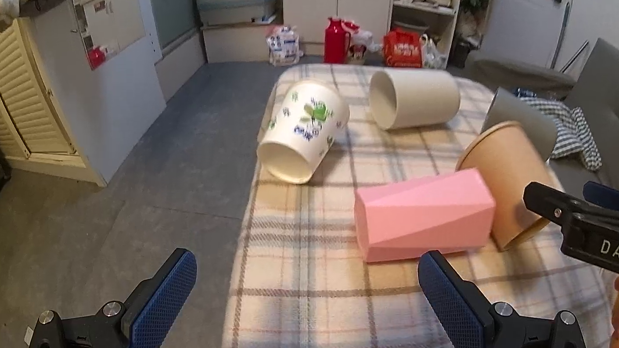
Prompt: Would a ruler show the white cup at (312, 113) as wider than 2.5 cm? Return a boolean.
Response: true

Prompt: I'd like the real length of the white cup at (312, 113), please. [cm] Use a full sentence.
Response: The overall length of the white cup at (312, 113) works out to 10.1 cm.

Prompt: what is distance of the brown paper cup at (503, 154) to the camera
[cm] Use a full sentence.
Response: The distance from the camera to the brown paper cup at (503, 154) is 18.2 cm.

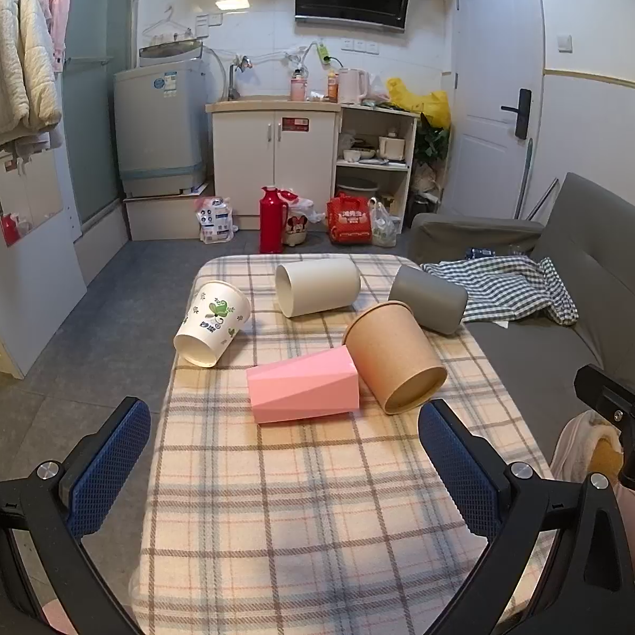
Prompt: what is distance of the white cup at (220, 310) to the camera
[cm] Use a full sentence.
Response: The distance from the camera to the white cup at (220, 310) is 35.9 cm.

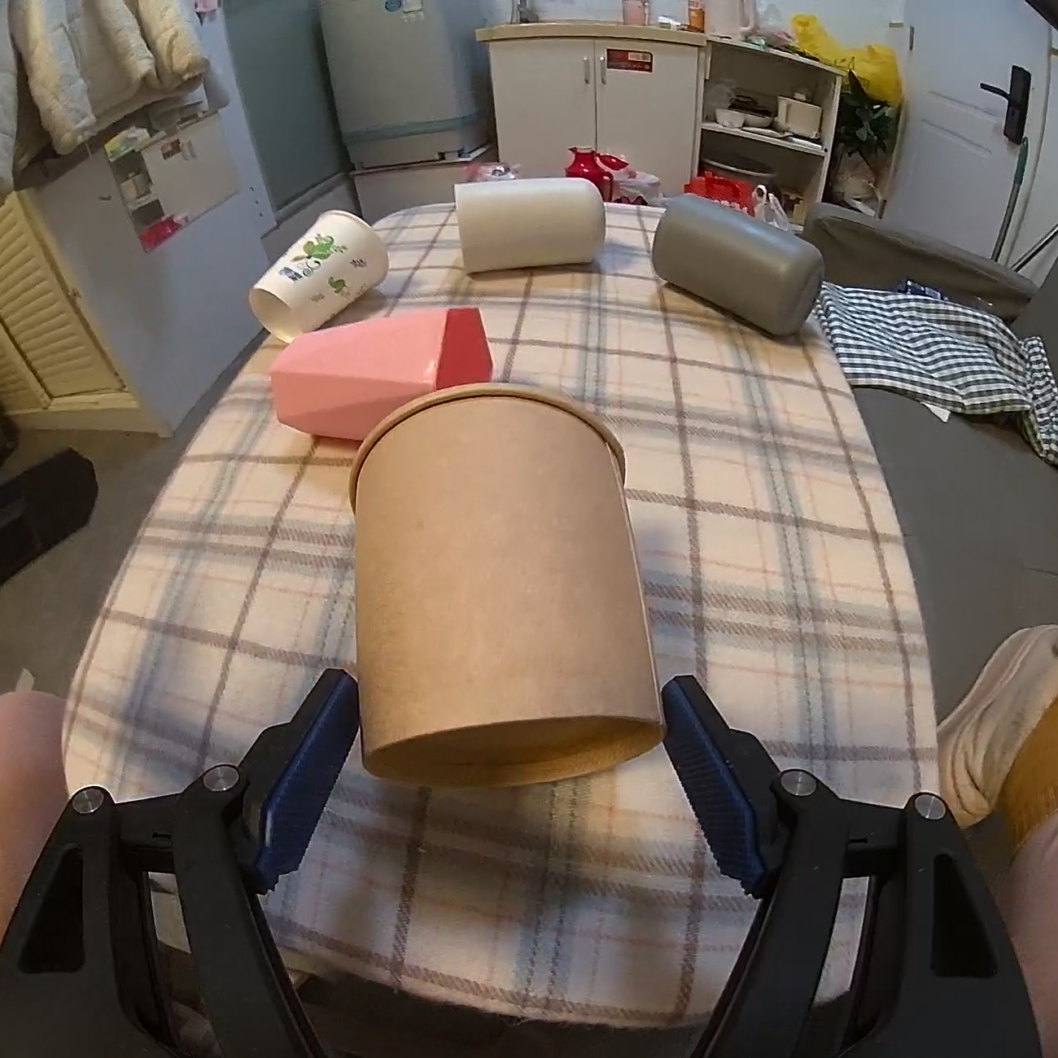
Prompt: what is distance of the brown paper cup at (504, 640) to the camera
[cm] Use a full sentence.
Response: The distance from the camera to the brown paper cup at (504, 640) is 9.4 cm.

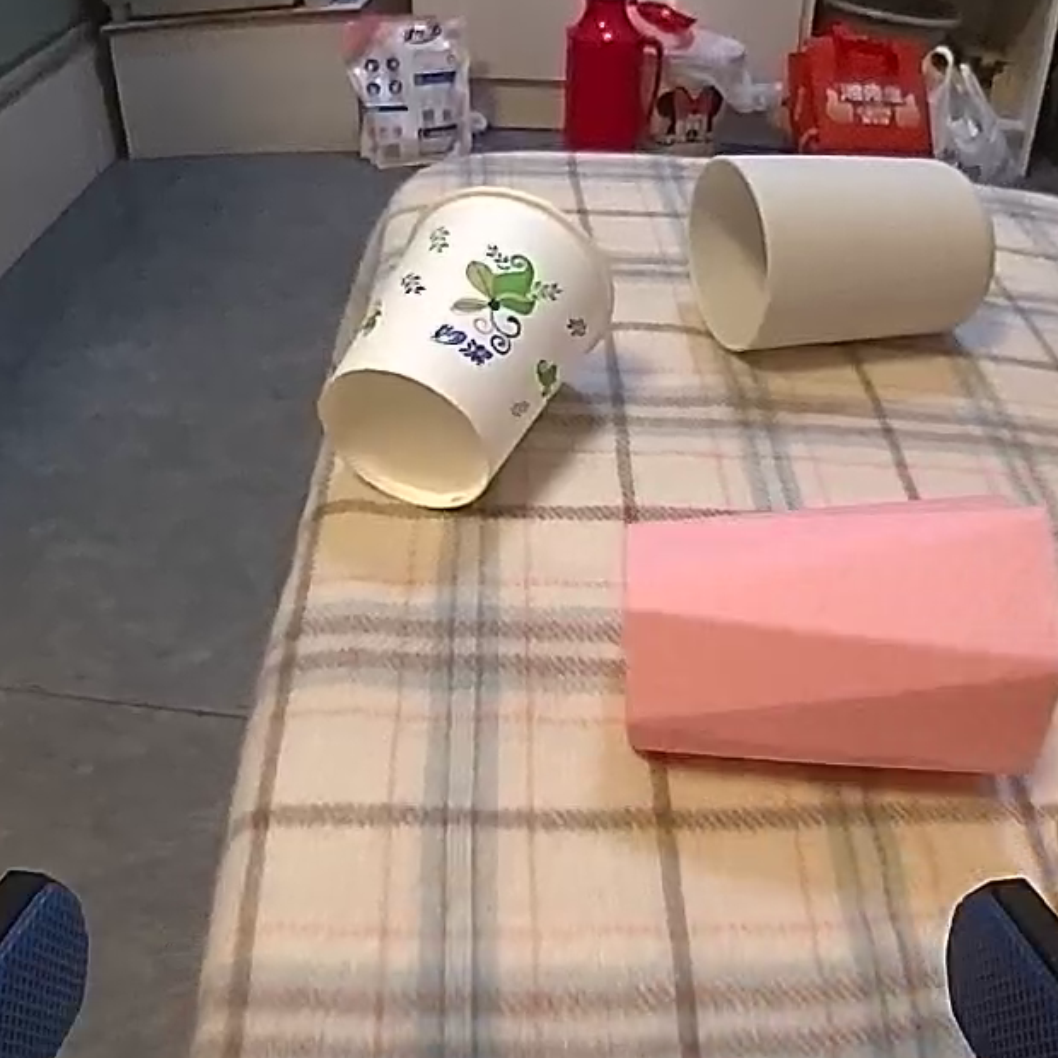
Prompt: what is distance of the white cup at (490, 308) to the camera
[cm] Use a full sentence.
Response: The distance from the camera to the white cup at (490, 308) is 29.0 cm.

